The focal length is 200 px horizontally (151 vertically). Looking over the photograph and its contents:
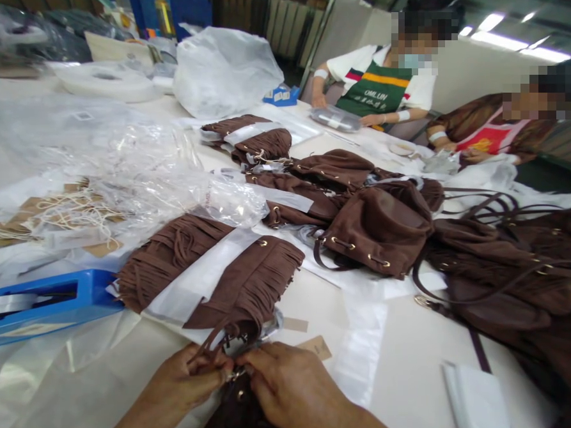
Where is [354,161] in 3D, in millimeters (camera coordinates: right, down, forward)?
(208, -210, 632)

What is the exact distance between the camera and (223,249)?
0.297 metres

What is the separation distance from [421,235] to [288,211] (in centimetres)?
32.4

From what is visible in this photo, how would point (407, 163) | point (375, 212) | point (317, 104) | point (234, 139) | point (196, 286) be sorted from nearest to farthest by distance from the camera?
point (196, 286), point (375, 212), point (234, 139), point (407, 163), point (317, 104)

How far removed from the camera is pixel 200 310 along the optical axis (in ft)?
0.749

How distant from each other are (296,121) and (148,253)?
3.329ft

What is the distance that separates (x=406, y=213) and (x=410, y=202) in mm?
69

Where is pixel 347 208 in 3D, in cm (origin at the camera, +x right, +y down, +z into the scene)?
(13.4, -1.5, 44.9)

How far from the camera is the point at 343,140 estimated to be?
1.008 meters

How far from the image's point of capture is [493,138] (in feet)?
4.019

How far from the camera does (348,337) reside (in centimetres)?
35.9

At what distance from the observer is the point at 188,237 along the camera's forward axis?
0.303m

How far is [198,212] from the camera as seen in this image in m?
0.330

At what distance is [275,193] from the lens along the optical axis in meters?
0.482

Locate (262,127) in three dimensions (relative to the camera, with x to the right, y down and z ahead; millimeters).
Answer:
(-76, -369, 654)

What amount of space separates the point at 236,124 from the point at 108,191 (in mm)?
497

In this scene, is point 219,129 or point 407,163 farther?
point 407,163

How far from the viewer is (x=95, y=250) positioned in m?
0.299

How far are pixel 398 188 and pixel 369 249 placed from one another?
280 millimetres

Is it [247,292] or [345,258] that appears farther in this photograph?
[345,258]

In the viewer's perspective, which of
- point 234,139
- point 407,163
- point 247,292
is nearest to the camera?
point 247,292

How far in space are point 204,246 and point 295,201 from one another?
9.60 inches

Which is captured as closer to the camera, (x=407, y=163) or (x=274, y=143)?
(x=274, y=143)
